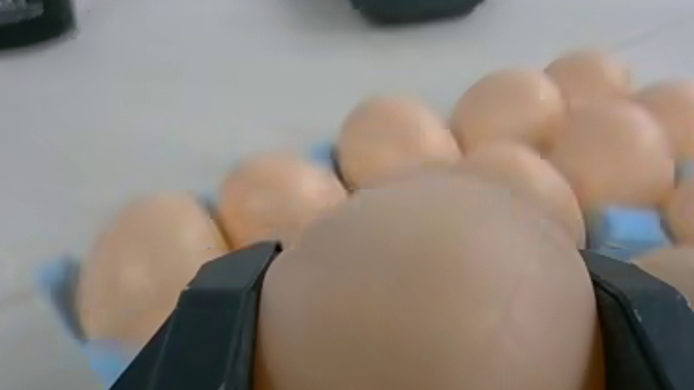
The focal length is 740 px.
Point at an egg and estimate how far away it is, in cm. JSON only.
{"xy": [428, 383], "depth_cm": 6.9}
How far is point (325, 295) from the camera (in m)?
0.075
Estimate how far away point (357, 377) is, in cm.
7.0
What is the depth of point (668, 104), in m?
0.242
